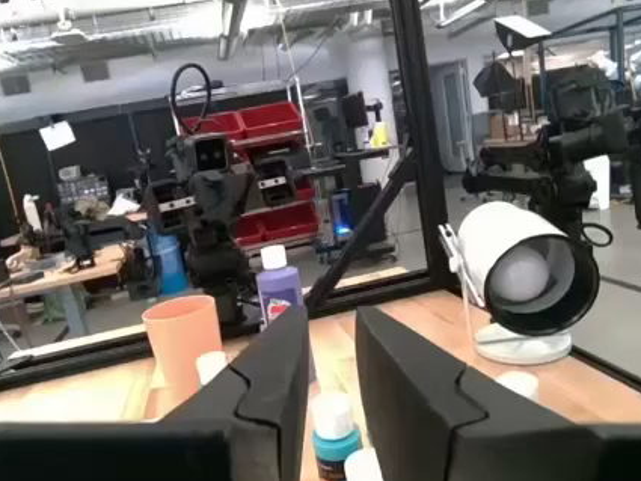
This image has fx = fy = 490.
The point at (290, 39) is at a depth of 489 cm.
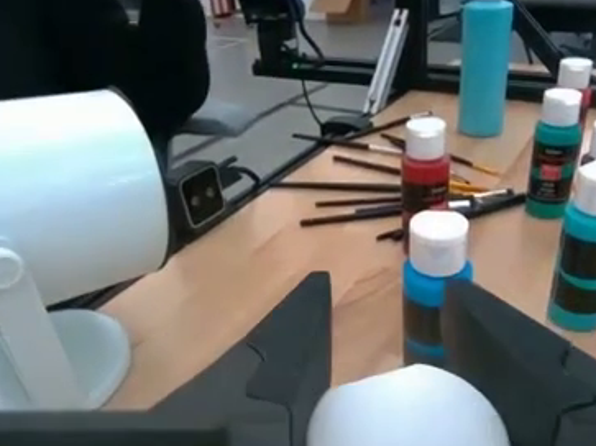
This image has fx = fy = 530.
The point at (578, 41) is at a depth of 99 cm.
